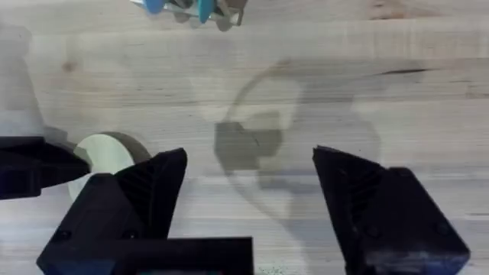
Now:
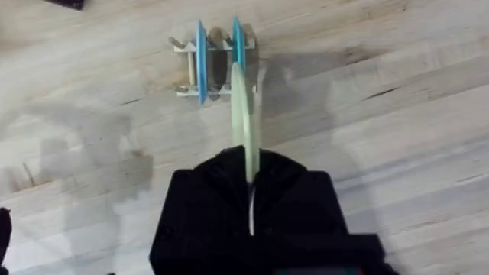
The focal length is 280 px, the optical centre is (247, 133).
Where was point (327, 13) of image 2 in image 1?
out of view
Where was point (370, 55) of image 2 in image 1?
[406, 14]
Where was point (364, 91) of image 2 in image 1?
[383, 62]
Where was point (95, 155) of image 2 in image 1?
[9, 56]
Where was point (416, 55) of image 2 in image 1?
[469, 30]
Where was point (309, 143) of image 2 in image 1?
[292, 113]
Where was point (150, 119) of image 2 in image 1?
[91, 26]
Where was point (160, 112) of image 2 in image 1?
[105, 20]
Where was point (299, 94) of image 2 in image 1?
[296, 43]
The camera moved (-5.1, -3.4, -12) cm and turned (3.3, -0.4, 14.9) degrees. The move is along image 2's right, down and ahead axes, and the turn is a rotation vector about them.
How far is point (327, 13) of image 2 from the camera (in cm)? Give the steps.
Same point in image 1: out of view, so can't triangulate
Estimated depth ≈ 43.5 cm
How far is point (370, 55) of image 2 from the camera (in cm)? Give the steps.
Same point in image 1: (406, 14)
Lens distortion: small
Without the rotation = (406, 14) rotated by (-3.3, 0.4, -14.9) degrees = (371, -4)
Shift in y = -4 - 55 = -59 px
Pixels from centre = -4 - 133 = -137 px
Depth = (focal length × move down - pixels from centre × move ahead) / shift = (280 × (-3.4) - (-137) × (-12)) / (-59) = (-952 - 1644) / (-59) = -2596 / (-59) = 44.0 cm
